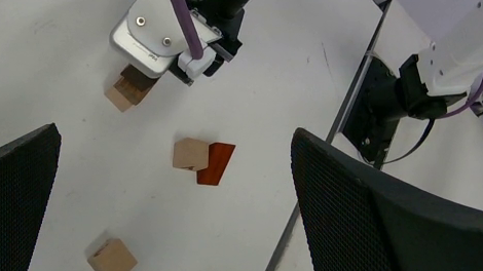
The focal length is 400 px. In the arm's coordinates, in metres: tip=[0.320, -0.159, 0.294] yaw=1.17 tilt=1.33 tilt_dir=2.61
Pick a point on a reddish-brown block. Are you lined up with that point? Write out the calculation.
Reddish-brown block: pixel (221, 153)
Spot straight below the gripper: (41, 211)
Gap right in the image ≈ 0.184 m
Gap up in the image ≈ 0.075 m
Image right, in the arm's axes = (cos(yaw), sin(yaw)) = (cos(1.17), sin(1.17)) = (0.390, 0.921)
Image up, in the arm's axes = (-sin(yaw), cos(yaw)) = (-0.921, 0.390)
Move = gap right × image right + gap up × image up = 0.184 × (0.390, 0.921) + 0.075 × (-0.921, 0.390) = (0.003, 0.199) m
Target = tip + move = (0.320, -0.159) + (0.003, 0.199) = (0.323, 0.040) m
Distance to move = √(0.003² + 0.199²) = 0.199 m
Lined up (within 0.02 m)? 0.199 ≥ 0.02, so no
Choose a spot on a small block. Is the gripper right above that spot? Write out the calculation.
Small block: pixel (113, 261)
Spot straight below the gripper: (41, 211)
Gap right in the image ≈ 0.067 m
Gap up in the image ≈ -0.042 m
Image right, in the arm's axes = (cos(yaw), sin(yaw)) = (cos(1.17), sin(1.17)) = (0.390, 0.921)
Image up, in the arm's axes = (-sin(yaw), cos(yaw)) = (-0.921, 0.390)
Move = gap right × image right + gap up × image up = 0.067 × (0.390, 0.921) + (-0.042) × (-0.921, 0.390) = (0.065, 0.045) m
Target = tip + move = (0.320, -0.159) + (0.065, 0.045) = (0.385, -0.114) m
Distance to move = √(0.065² + 0.045²) = 0.079 m
Lined up (within 0.02 m)? 0.079 ≥ 0.02, so no
